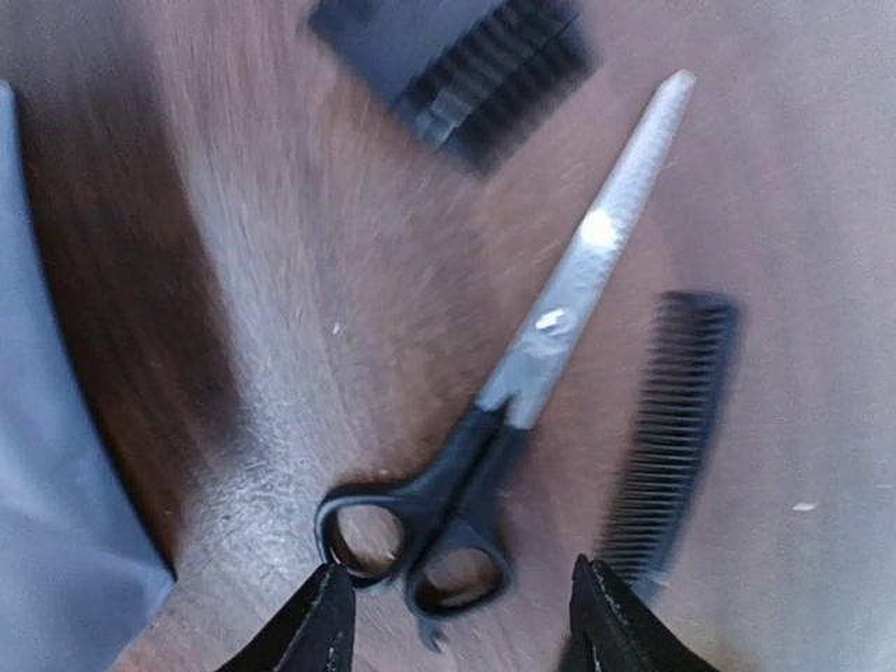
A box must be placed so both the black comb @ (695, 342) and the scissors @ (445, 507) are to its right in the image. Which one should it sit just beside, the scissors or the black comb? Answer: The scissors
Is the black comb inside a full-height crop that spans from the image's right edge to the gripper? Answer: Yes
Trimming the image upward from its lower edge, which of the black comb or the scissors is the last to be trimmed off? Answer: The black comb
